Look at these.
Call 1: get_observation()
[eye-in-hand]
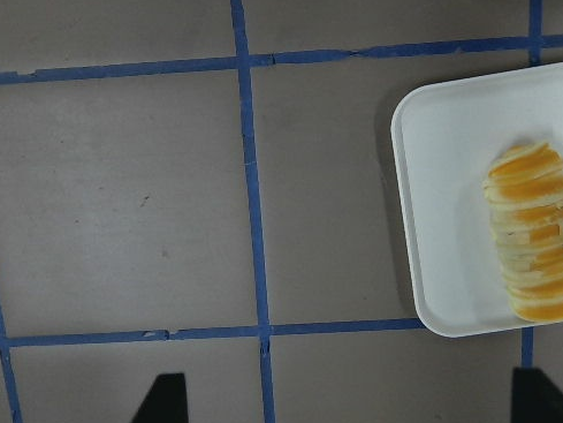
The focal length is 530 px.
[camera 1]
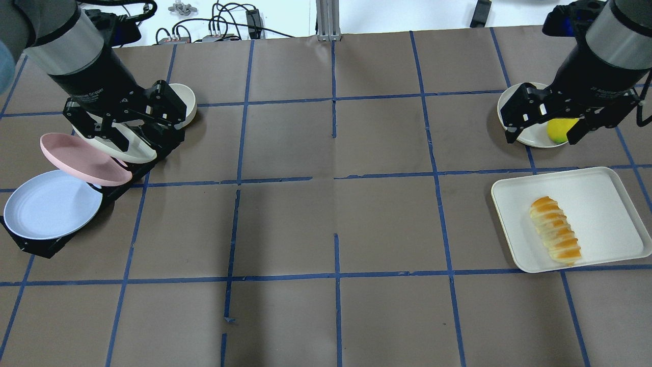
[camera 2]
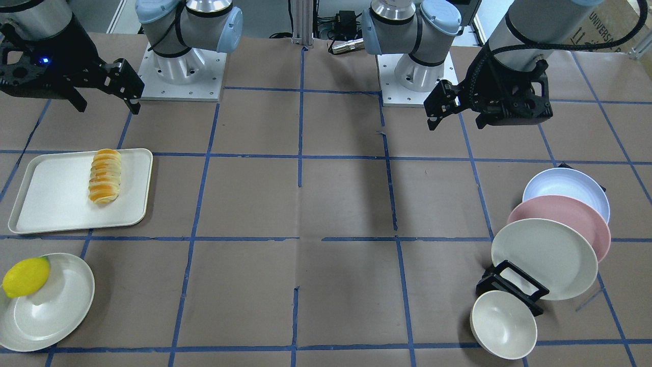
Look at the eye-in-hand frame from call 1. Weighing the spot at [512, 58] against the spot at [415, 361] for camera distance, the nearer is the spot at [512, 58].
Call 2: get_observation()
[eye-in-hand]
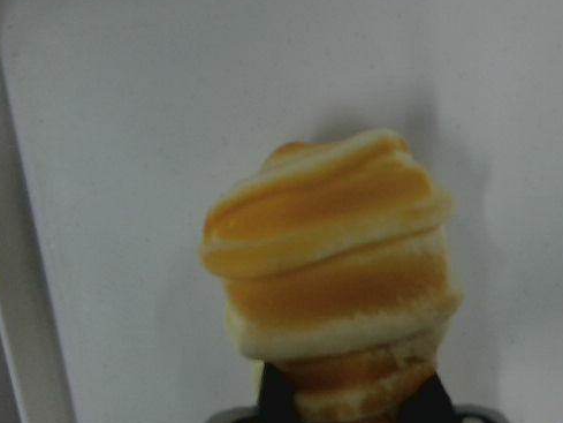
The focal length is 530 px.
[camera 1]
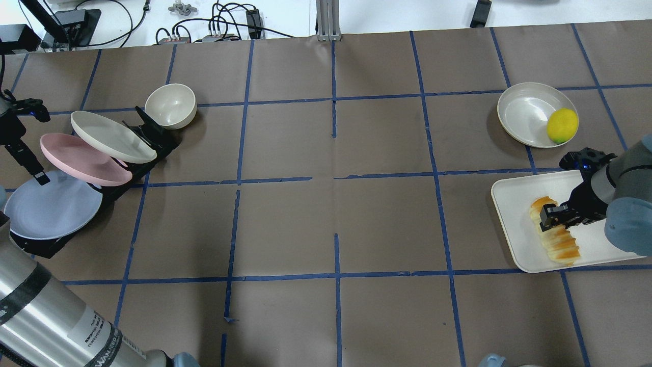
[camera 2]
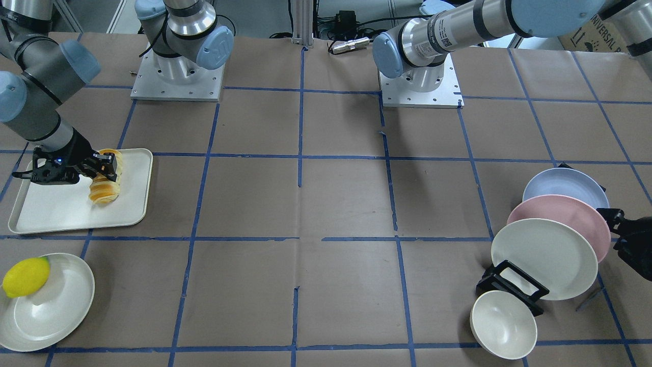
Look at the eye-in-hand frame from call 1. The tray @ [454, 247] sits 18.1 inches from the camera.
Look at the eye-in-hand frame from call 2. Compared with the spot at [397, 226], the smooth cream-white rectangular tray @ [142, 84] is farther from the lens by 1.4 inches.
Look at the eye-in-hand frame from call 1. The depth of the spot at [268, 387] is 20.0 inches.
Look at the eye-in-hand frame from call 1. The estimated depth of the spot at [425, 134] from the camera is 17.2 inches.
